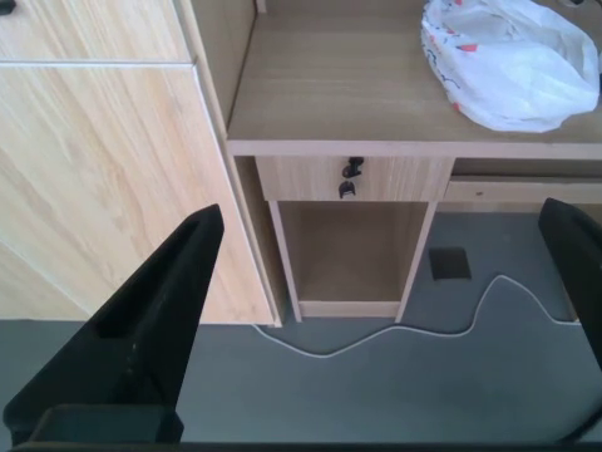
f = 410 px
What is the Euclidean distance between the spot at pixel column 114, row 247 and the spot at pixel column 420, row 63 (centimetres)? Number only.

63

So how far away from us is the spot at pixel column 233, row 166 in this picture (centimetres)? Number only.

62

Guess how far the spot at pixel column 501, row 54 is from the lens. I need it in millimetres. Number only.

510

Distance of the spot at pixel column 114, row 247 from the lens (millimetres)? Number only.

798

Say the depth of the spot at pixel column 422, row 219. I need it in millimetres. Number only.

759

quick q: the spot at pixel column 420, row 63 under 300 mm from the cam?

no

